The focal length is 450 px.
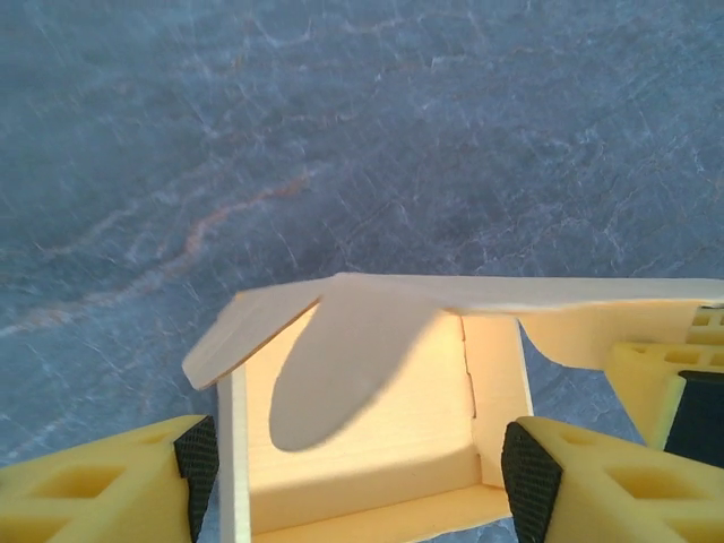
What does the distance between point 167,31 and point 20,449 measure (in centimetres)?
23.7

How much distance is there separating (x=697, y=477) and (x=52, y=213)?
262 mm

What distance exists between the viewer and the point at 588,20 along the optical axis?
40.1 cm

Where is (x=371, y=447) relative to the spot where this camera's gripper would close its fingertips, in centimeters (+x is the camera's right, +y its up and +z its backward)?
(0.7, -5.8, -14.2)

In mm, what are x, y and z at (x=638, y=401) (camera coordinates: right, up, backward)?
(106, -48, -166)

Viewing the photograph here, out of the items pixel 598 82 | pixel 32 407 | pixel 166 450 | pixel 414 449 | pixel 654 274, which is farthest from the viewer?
pixel 598 82

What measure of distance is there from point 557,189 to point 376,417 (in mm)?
220

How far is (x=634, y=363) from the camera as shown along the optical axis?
16.7 centimetres

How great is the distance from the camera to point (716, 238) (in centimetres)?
37.7

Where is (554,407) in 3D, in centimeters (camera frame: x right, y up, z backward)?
(12.7, -8.6, -28.3)

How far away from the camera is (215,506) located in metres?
0.210

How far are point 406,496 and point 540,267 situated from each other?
6.87 inches

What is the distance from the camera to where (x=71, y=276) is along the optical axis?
0.709 ft

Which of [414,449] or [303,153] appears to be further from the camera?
[303,153]

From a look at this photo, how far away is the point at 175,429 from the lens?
81 millimetres

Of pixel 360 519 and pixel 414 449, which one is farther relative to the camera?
pixel 414 449

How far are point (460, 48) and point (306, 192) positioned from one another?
0.182 m

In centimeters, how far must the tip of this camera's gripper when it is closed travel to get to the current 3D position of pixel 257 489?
14.8

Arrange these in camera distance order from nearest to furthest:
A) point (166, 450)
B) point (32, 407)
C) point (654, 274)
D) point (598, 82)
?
1. point (166, 450)
2. point (32, 407)
3. point (654, 274)
4. point (598, 82)

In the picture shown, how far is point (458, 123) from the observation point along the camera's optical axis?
0.319m

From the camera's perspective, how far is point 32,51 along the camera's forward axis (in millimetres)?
238

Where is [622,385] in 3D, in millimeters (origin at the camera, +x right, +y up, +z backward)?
(106, -45, -176)

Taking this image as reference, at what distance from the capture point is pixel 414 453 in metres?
0.243

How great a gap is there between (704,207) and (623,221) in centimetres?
10.0

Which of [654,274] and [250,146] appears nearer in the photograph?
[250,146]

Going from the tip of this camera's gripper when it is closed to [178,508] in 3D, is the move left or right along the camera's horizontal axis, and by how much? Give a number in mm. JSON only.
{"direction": "left", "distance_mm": 32}

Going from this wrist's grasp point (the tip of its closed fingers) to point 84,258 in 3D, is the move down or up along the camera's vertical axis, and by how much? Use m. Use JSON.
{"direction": "up", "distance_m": 0.042}
